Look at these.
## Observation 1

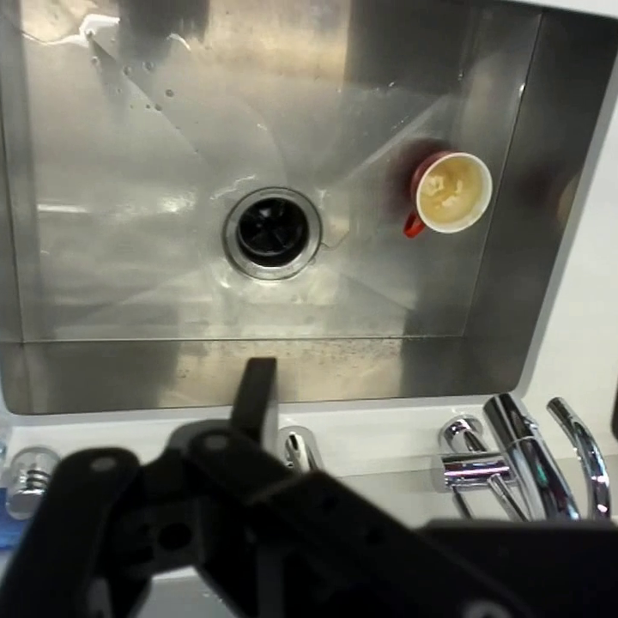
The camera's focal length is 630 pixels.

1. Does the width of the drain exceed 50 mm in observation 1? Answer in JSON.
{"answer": true}
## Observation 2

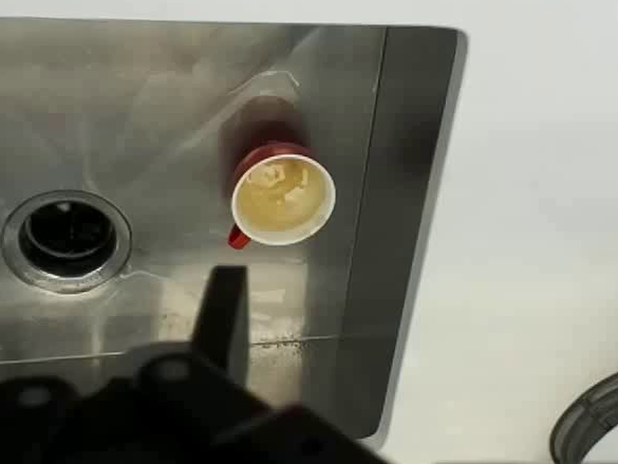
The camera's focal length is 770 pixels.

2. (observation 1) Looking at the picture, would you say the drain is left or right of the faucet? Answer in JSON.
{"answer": "left"}
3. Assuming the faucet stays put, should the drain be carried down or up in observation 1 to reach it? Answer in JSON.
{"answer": "down"}
